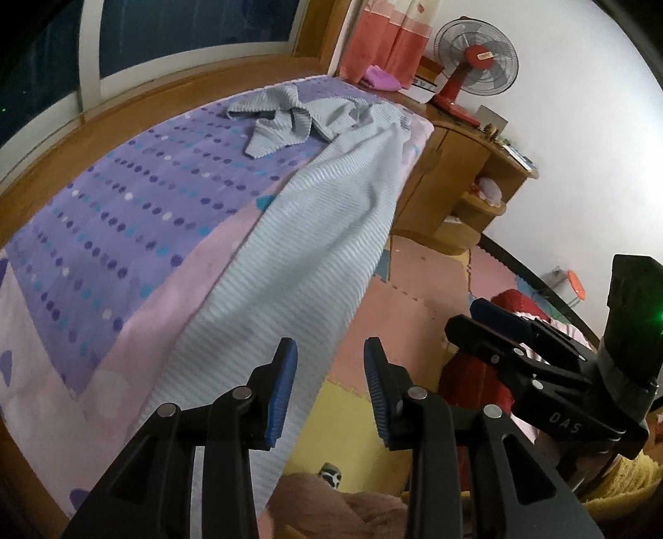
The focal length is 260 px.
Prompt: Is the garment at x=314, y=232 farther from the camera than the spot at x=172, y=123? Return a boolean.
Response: false

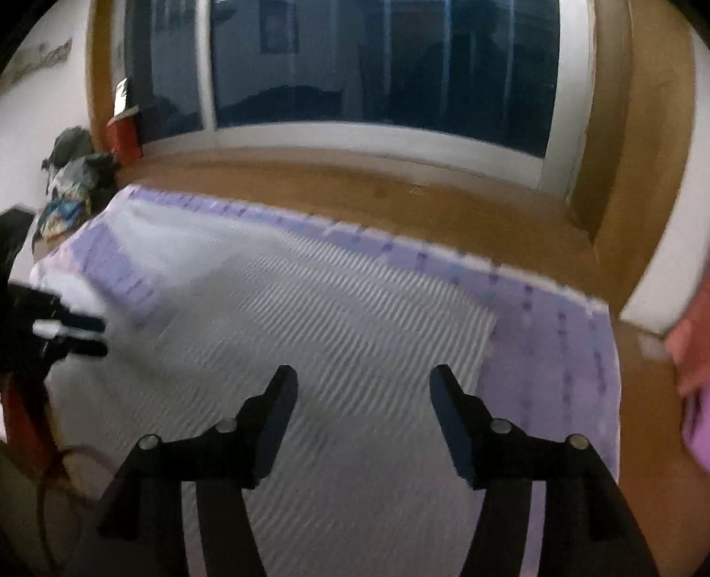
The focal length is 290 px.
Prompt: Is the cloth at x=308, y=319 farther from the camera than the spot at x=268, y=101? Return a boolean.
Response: false

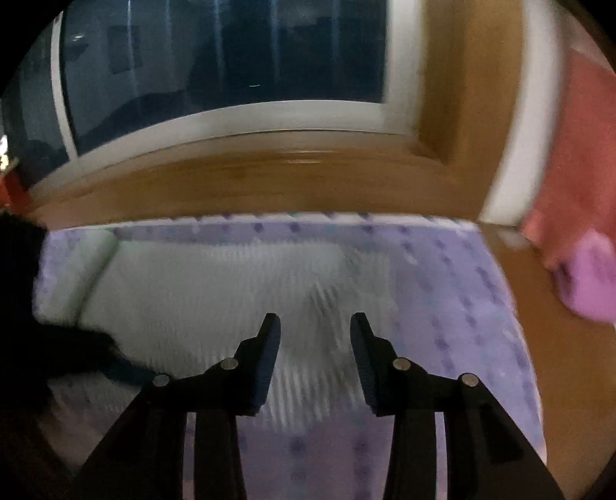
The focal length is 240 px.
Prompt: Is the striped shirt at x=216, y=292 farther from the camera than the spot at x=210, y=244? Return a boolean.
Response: false

